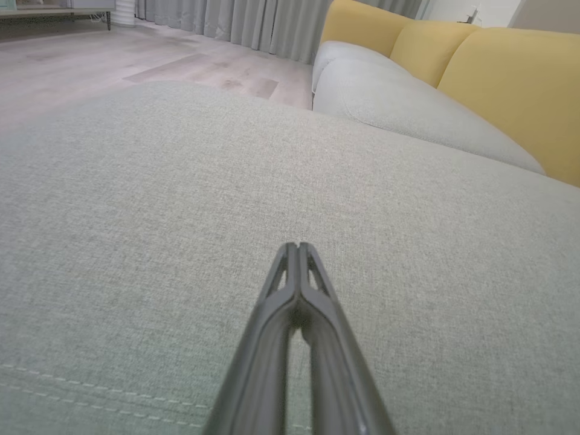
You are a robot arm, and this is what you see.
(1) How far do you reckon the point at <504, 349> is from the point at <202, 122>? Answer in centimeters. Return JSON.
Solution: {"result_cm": 33.0}
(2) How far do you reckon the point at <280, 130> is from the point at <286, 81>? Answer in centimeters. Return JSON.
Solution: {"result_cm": 231.3}
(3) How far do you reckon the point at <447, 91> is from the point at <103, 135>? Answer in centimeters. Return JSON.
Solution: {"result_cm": 159.1}
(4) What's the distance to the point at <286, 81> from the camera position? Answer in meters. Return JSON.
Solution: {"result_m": 2.426}
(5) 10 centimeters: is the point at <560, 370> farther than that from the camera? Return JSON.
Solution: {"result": true}
